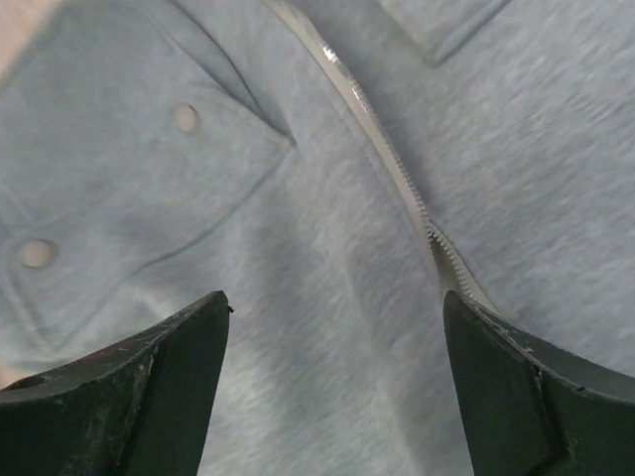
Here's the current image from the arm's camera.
Operator: From the camera, how far is the silver zipper at column 393, row 168?
Robot: About 7.3 inches.
Operator: Of the spot at pixel column 489, row 205 and the spot at pixel column 122, row 238, which lies nearer to the camera?
Robot: The spot at pixel column 489, row 205.
Operator: is the spot at pixel column 530, row 145 closer than 10 inches to the camera
Robot: Yes.
Operator: Camera distance of the spot at pixel column 584, row 128?
Robot: About 6.8 inches.
Operator: Camera distance of the spot at pixel column 56, row 381?
Robot: About 3.0 inches.
